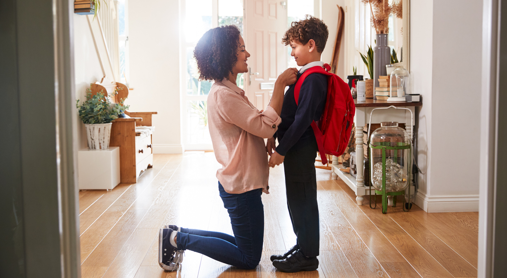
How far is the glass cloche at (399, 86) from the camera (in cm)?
297.9
